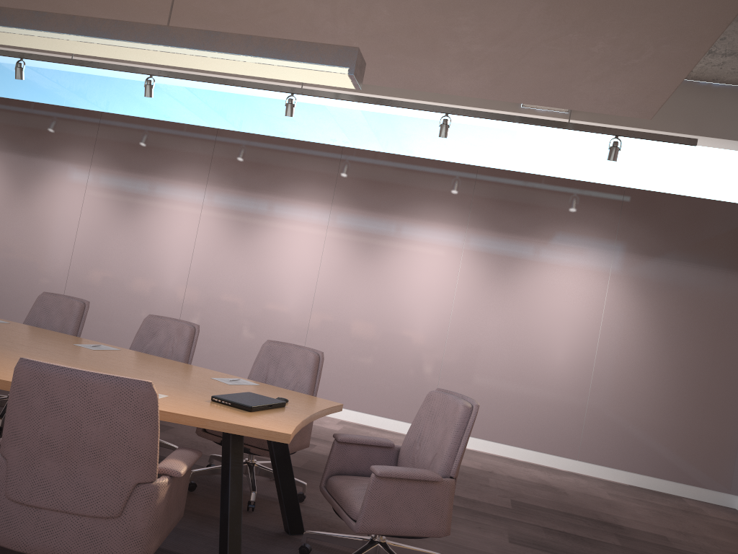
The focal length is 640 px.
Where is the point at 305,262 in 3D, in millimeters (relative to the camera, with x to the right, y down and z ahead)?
(-730, -161, 7317)

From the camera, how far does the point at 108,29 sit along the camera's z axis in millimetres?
3329

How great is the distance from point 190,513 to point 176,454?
4.21 ft

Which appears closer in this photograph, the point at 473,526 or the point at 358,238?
the point at 473,526

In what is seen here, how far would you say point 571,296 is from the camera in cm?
678

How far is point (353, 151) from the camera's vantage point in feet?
24.0

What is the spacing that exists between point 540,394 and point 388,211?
2573 mm

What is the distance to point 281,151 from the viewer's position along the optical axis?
24.5 ft

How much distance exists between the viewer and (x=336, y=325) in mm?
7200

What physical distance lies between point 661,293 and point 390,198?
3.03 metres

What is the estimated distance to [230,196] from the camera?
24.7 ft

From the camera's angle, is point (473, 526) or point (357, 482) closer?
point (357, 482)

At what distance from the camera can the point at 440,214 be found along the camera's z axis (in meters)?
7.09

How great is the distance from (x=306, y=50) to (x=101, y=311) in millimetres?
5648

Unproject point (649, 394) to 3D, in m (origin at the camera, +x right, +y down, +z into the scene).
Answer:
(2.89, 1.20, 6.57)

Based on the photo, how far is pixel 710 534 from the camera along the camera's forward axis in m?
5.21

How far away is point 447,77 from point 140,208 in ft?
14.8

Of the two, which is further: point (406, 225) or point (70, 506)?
point (406, 225)

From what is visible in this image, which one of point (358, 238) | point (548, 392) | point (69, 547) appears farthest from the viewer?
point (358, 238)

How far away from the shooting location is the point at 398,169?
23.6ft

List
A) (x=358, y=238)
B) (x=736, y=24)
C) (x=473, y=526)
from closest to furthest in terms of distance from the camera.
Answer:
1. (x=473, y=526)
2. (x=736, y=24)
3. (x=358, y=238)

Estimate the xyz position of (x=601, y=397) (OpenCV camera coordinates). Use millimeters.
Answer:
(2419, 1249, 6652)

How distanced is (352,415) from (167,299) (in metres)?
2.60
